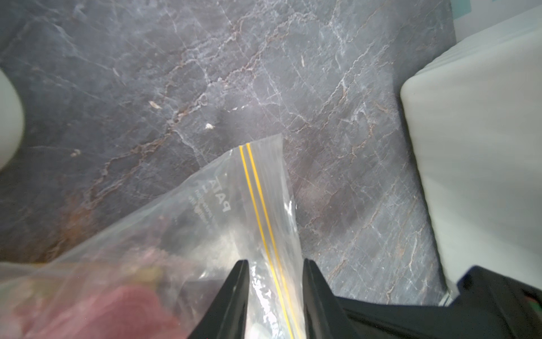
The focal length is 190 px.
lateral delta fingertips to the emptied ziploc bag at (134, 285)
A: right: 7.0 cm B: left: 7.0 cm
B
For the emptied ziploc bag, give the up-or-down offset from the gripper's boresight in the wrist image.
Down: 0.6 cm
